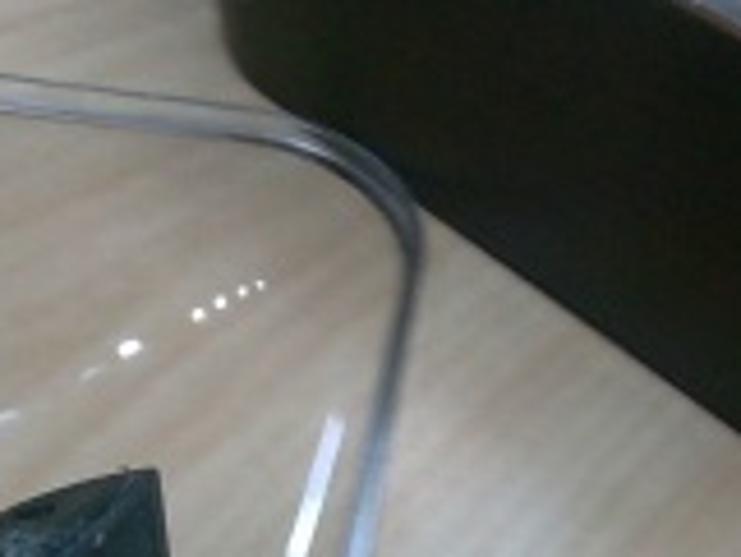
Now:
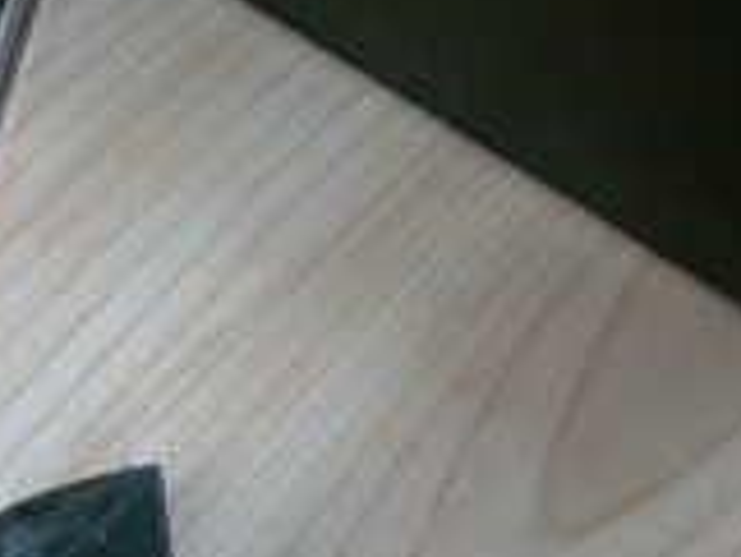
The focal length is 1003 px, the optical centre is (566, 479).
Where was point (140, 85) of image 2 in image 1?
[504, 372]
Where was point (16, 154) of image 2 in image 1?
[417, 416]
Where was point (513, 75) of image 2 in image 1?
out of view
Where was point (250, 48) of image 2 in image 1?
[584, 353]
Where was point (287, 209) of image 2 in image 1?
[627, 483]
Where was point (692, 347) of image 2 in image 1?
out of view
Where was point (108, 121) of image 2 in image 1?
[484, 399]
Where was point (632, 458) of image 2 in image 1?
out of view
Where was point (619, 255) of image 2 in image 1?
out of view
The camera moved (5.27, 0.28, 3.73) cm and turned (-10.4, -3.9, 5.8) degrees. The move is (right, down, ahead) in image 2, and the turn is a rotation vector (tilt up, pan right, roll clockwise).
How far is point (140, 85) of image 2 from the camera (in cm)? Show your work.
Same point in image 1: (504, 372)
Lens distortion: small
With the camera's turn undone = (504, 372) rotated by (10.4, 3.9, -5.8) degrees = (551, 186)
Parallax in x = 551 - 140 = 411 px
Pixels from centre = 551 - 566 = -15 px
Depth = (focal length · move right - pixels from centre · move ahead) / parallax = (1003 · 5.27 - (-15) · 3.73) / 411 = (5285.81 - (-55.95)) / 411 = 5341.76 / 411 = 13.0 cm
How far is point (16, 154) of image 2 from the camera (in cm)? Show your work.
Same point in image 1: (417, 416)
Lens distortion: small
With the camera's turn undone = (417, 416) rotated by (10.4, 3.9, -5.8) degrees = (468, 243)
Parallax in x = 468 - 16 = 452 px
Pixels from centre = 468 - 566 = -98 px
Depth = (focal length · move right - pixels from centre · move ahead) / parallax = (1003 · 5.27 - (-98) · 3.73) / 452 = (5285.81 - (-365.54)) / 452 = 5651.35 / 452 = 12.5 cm
